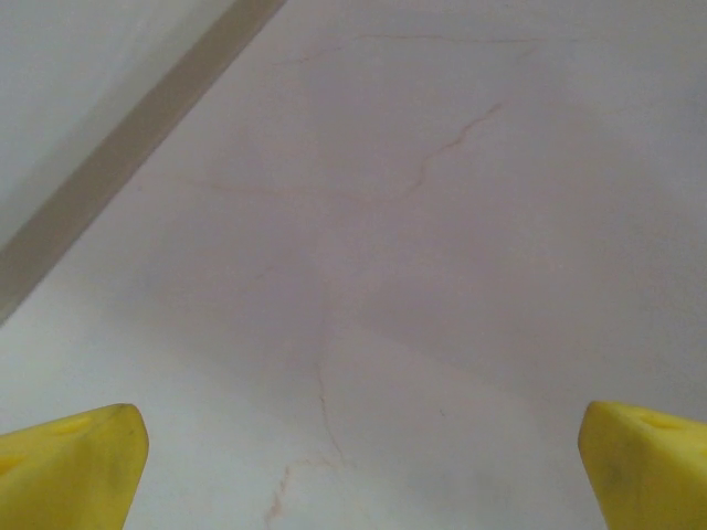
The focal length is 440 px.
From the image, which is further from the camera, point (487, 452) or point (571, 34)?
point (571, 34)

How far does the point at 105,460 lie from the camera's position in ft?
0.268

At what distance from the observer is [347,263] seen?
241 millimetres

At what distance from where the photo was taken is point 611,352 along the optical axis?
0.200 meters

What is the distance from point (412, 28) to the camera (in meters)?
0.332

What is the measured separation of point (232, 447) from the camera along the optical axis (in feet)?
0.666

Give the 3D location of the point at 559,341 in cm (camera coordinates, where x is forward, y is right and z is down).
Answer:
(20.5, 9.8, 3.7)

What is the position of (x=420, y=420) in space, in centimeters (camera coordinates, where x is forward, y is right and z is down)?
(19.7, 3.0, 7.1)

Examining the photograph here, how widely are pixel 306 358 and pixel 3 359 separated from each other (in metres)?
0.176

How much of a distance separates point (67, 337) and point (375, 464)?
0.186 metres

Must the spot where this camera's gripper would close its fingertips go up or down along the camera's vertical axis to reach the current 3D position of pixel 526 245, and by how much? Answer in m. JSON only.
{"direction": "up", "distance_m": 0.045}

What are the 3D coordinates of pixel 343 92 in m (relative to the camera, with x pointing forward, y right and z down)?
(0.308, -0.008, -0.122)

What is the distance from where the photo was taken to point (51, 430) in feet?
0.259

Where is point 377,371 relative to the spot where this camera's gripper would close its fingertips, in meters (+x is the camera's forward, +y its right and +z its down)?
(0.117, 0.010, 0.017)

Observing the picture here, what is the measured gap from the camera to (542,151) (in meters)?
0.259

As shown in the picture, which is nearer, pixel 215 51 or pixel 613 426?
pixel 613 426

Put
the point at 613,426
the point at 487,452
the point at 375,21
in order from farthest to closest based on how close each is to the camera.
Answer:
the point at 375,21
the point at 487,452
the point at 613,426

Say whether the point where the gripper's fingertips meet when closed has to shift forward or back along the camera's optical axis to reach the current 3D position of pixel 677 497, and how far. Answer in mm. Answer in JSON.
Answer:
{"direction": "back", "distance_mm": 26}

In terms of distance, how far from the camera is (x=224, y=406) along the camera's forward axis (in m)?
0.213

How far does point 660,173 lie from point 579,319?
0.342ft

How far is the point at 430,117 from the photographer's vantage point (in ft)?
0.934

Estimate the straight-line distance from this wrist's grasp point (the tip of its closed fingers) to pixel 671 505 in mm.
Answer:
55

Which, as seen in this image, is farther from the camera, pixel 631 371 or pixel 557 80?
pixel 557 80

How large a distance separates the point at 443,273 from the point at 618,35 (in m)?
0.222

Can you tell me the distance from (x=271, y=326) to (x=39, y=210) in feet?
0.620

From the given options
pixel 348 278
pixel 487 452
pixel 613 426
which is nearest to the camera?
pixel 613 426

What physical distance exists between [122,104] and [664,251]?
36.7cm
